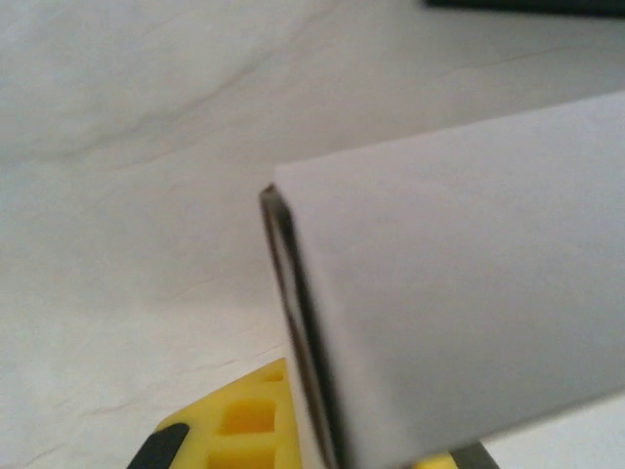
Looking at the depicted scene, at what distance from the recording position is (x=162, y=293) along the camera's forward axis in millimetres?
157

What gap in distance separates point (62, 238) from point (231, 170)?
0.245 ft

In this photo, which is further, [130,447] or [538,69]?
[538,69]

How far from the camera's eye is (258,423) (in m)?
0.073

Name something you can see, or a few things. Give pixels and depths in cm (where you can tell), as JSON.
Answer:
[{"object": "table", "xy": [146, 147], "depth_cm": 16.0}, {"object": "pale cardboard panel", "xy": [459, 294]}]

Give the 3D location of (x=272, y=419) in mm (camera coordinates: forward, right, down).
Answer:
(69, -6, 33)

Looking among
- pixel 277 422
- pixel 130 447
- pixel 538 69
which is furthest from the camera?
pixel 538 69

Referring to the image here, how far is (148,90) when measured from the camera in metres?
0.162

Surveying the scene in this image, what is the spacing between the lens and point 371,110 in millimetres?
168

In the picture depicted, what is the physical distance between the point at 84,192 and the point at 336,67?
0.392ft

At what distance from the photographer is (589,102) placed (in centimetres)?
17.4

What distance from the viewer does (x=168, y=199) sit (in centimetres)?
15.9

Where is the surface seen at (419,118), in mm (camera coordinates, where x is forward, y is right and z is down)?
(169, 50, -52)

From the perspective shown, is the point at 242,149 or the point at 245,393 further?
the point at 242,149

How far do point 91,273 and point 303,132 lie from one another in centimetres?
10.5

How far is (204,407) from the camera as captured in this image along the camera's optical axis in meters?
0.068

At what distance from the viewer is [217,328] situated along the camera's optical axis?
0.157 m
